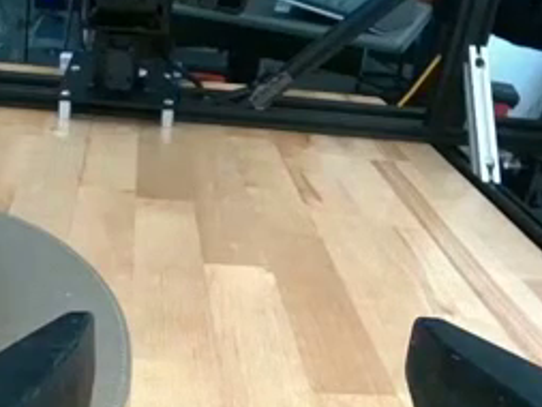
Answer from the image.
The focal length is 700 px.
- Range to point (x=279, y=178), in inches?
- 26 in
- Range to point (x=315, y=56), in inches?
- 31 in
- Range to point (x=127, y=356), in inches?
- 15 in
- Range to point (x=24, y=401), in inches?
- 3 in
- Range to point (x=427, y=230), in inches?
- 24 in
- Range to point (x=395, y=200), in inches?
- 26 in
